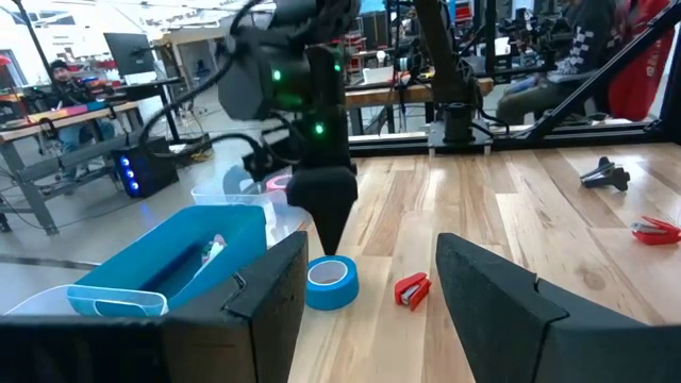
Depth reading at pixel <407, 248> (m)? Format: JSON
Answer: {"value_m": 0.44}
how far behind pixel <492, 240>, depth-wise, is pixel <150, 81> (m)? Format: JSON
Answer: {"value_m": 3.22}
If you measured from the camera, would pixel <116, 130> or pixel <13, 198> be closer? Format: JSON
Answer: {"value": "pixel <13, 198>"}
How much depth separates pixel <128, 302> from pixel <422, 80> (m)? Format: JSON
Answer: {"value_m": 1.58}
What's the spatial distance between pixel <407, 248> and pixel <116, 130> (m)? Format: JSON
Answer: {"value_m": 3.98}
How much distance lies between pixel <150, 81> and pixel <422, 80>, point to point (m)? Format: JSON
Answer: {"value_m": 3.11}
